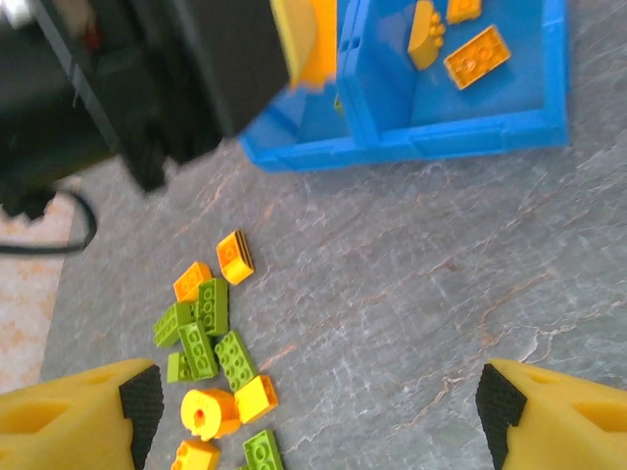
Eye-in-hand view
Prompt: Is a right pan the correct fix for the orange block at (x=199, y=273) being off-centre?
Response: No.

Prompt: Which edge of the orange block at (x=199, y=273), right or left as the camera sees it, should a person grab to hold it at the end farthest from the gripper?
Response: Left.

